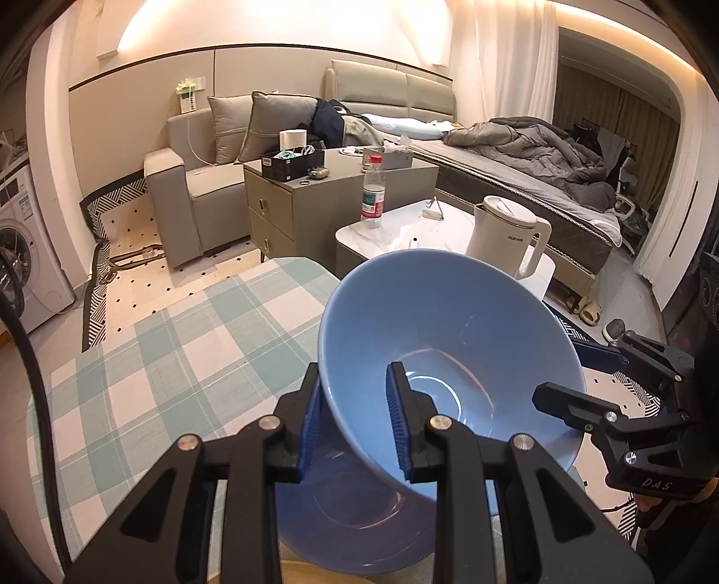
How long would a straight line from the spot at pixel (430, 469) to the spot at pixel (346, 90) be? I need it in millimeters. 2409 millimeters
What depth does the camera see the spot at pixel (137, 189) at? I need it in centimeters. 128.7 centimeters
